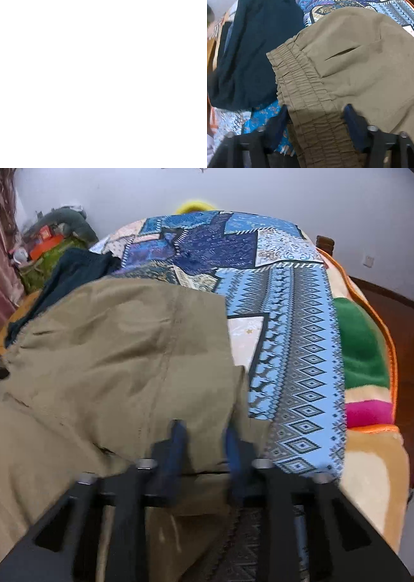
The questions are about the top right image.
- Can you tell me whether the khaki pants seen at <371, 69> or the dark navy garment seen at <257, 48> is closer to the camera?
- The khaki pants
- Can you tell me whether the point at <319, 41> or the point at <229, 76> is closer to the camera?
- The point at <319, 41>
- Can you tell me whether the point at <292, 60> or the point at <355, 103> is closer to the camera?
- The point at <355, 103>
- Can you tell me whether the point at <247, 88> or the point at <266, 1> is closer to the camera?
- The point at <247, 88>
